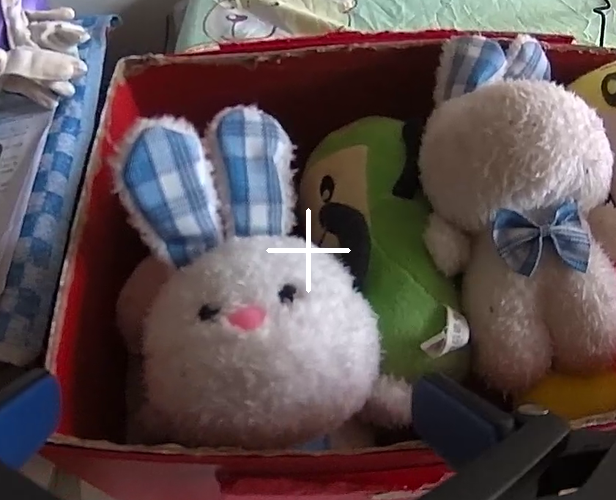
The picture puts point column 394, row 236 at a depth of 21.0 centimeters.
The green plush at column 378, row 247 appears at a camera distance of 20.9 centimeters.
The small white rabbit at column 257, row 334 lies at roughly 15.5 centimeters from the camera.
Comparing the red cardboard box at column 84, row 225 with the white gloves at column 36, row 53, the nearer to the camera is the red cardboard box.
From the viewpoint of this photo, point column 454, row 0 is 52.2 centimeters away.
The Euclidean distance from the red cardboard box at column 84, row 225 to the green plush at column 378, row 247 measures 11.2 centimeters.
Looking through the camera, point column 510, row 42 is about 24.4 centimeters away.
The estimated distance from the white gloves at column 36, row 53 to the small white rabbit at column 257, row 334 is 38.4 centimeters.
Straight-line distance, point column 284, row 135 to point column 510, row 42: 13.3 centimeters.
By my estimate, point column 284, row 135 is 20.0 centimeters from the camera.
